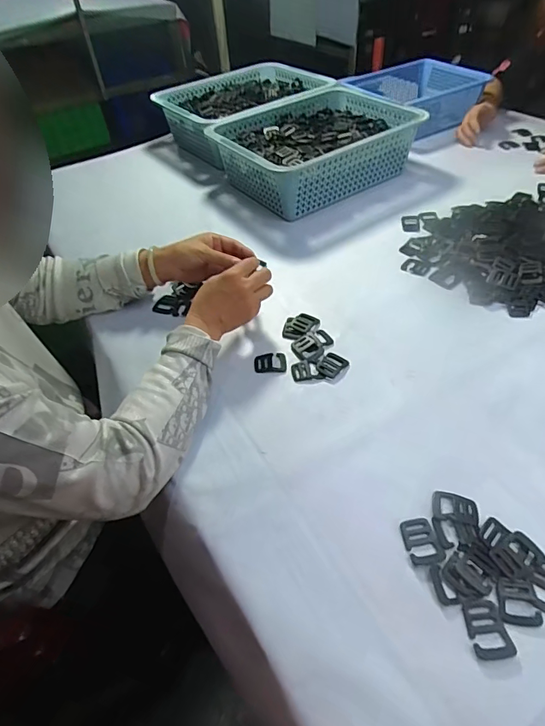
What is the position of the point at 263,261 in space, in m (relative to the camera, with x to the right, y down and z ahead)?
(-0.016, -0.178, 0.750)

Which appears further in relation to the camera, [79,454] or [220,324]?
[220,324]

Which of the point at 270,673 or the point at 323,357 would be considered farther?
the point at 323,357

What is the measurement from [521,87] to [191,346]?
1312 millimetres

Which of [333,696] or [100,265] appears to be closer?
[333,696]

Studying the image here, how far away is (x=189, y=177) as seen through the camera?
100.3 cm

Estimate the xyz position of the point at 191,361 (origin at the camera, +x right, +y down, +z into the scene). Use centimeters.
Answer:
(-9.8, -0.2, 51.8)

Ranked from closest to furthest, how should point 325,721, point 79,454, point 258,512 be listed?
point 325,721, point 79,454, point 258,512

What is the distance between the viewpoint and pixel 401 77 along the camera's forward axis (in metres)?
1.174

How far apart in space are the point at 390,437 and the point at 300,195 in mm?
501

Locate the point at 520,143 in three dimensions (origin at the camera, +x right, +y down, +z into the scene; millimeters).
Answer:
(579, -513, 999)

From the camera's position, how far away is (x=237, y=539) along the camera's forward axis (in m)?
0.428

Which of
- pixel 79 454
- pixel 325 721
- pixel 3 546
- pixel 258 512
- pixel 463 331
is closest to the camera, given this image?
pixel 325 721

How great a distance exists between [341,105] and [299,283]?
571 millimetres

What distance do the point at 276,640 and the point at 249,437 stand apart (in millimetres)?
209

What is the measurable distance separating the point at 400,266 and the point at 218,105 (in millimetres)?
618

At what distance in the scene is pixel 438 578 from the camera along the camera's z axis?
1.284 ft

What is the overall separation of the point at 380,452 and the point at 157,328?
15.05 inches

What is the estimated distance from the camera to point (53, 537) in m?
0.551

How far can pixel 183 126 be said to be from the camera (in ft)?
3.315

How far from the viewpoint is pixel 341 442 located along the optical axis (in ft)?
1.662

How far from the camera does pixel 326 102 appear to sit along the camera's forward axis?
1001 millimetres

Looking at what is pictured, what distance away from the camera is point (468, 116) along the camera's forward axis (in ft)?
3.230
